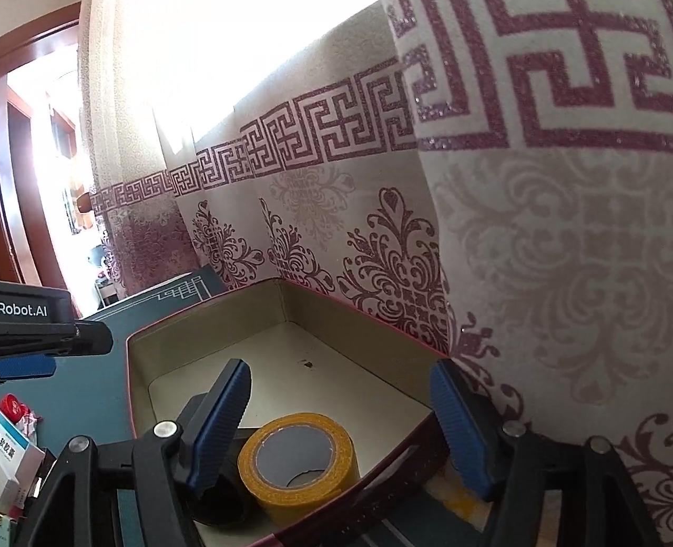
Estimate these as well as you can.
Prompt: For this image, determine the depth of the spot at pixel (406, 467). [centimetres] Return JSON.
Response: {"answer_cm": 13.7}

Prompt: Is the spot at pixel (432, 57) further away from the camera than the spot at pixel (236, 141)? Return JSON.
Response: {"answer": false}

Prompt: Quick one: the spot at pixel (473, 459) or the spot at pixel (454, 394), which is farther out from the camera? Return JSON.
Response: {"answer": "spot at pixel (454, 394)"}

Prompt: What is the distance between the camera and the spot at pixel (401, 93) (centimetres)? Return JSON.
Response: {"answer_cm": 14.1}

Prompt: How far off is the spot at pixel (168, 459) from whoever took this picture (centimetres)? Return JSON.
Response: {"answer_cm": 6.3}

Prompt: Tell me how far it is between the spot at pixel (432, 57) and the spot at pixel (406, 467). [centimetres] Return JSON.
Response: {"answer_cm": 16.4}

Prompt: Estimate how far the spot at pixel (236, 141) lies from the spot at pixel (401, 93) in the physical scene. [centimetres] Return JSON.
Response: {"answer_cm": 25.0}

